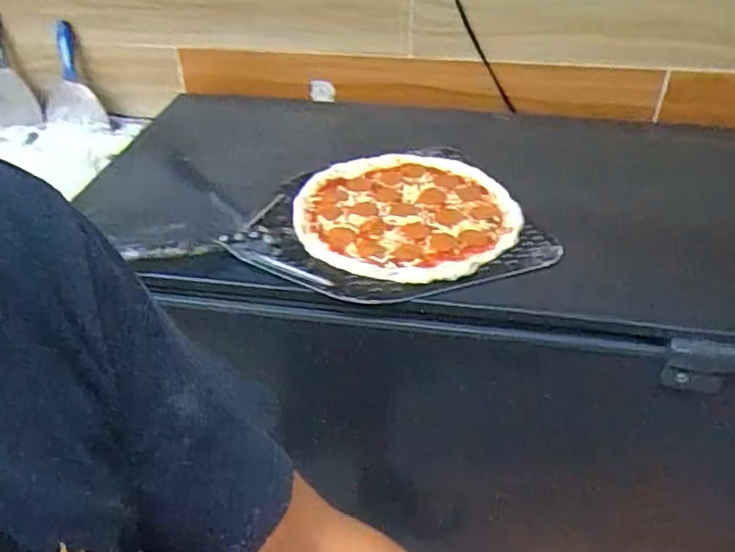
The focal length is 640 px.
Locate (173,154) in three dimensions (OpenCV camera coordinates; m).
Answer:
(-0.427, -0.267, 1.416)

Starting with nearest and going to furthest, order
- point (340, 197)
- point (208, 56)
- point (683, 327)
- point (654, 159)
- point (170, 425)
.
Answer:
point (170, 425)
point (683, 327)
point (340, 197)
point (654, 159)
point (208, 56)

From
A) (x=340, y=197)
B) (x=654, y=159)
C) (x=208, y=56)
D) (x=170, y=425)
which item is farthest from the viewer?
(x=208, y=56)

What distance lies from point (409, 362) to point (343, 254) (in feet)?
0.608

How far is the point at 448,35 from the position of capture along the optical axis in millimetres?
1303

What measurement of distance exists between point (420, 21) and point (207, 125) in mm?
492

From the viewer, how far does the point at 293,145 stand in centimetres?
124.1

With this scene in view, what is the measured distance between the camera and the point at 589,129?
1186 mm

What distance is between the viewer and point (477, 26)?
1.327m

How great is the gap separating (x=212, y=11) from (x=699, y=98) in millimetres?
965

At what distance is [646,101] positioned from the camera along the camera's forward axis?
4.188ft

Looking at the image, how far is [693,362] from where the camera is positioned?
77.5 cm

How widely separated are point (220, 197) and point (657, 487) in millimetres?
996

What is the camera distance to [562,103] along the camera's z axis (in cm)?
138.4

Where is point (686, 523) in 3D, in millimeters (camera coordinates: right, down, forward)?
(535, 415, 1075)

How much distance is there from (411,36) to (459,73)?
0.602 feet

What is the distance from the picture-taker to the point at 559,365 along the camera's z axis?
85.2 cm

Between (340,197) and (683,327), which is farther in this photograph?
(340,197)

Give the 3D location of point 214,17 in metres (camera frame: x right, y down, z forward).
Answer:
(-0.300, -0.508, 1.261)

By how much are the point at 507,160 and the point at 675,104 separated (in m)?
0.352

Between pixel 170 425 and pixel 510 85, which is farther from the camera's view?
pixel 510 85

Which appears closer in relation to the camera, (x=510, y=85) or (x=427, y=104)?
(x=427, y=104)

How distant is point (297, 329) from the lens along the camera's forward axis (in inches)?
33.96
